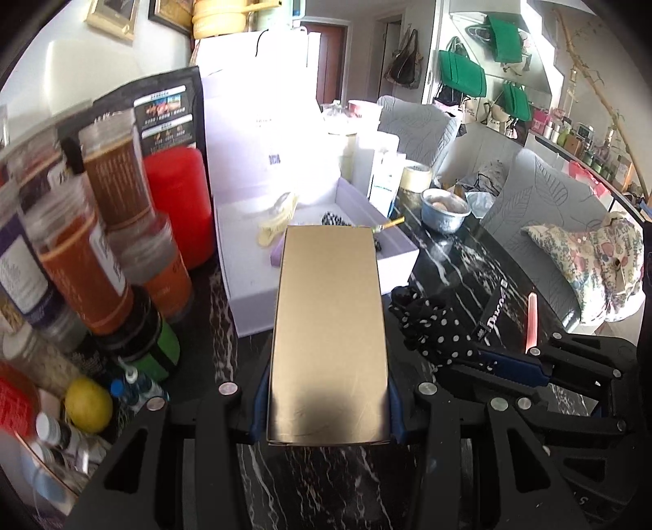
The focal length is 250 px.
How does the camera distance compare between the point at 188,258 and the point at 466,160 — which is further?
the point at 466,160

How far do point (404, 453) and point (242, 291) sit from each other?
0.250 metres

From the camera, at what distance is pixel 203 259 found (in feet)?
1.024

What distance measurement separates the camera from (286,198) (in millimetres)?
389

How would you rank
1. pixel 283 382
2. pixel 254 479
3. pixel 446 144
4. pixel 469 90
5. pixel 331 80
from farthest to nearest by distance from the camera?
pixel 331 80, pixel 469 90, pixel 446 144, pixel 254 479, pixel 283 382

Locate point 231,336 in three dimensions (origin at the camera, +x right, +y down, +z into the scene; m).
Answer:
(-0.100, 0.065, 0.249)

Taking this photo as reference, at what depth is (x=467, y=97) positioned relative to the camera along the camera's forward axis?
1.397m

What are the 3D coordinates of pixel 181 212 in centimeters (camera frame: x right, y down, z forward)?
(-16.7, -7.4, 25.0)

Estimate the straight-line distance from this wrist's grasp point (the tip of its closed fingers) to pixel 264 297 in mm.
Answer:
113

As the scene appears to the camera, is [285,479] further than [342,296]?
Yes

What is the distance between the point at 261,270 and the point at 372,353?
9.87 inches

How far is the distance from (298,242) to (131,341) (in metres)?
0.162

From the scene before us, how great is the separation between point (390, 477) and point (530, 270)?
57.6 centimetres

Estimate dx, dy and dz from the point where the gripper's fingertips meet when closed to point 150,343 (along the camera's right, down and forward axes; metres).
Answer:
(-0.149, 0.024, 0.040)

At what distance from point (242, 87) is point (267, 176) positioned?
21.1cm

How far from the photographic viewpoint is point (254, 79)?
35.3cm

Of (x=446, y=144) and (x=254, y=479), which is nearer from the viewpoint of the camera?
(x=254, y=479)

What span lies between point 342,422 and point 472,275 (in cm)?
35.9

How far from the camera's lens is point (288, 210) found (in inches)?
15.08

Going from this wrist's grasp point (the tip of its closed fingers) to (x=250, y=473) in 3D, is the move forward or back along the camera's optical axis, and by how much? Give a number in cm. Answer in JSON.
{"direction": "forward", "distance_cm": 2.3}

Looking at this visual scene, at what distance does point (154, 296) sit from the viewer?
21.0 cm

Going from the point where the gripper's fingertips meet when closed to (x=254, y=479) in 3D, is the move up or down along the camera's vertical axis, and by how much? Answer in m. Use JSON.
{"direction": "down", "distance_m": 0.134}

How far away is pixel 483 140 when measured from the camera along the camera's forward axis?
1777 millimetres

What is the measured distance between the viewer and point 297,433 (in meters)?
0.075

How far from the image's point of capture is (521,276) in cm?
36.0

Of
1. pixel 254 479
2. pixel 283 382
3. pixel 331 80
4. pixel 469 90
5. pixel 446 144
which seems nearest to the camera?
pixel 283 382

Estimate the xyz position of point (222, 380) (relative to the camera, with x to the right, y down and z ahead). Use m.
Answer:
(-0.099, 0.101, 0.213)
